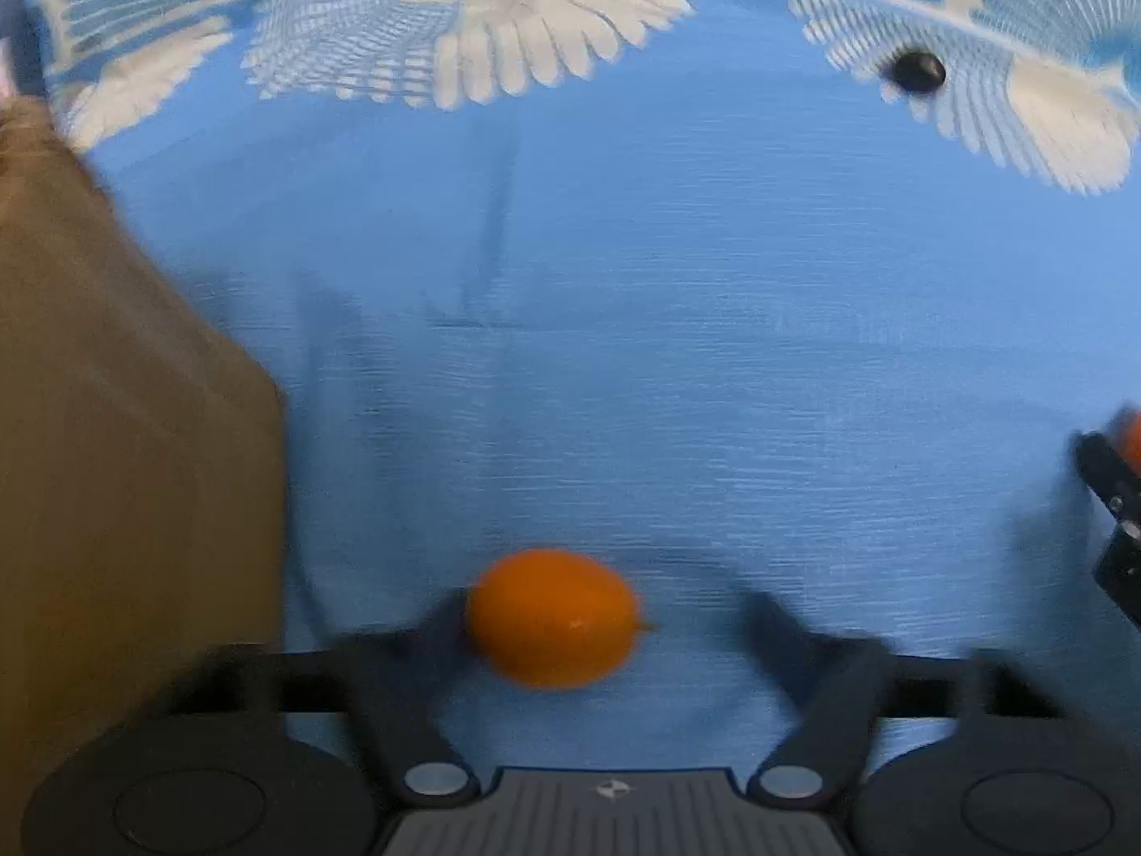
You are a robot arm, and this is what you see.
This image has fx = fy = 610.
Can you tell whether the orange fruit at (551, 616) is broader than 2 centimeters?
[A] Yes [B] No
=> A
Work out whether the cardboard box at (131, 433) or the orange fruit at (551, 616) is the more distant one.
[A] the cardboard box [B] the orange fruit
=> B
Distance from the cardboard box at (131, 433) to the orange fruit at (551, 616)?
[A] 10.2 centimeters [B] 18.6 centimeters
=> A
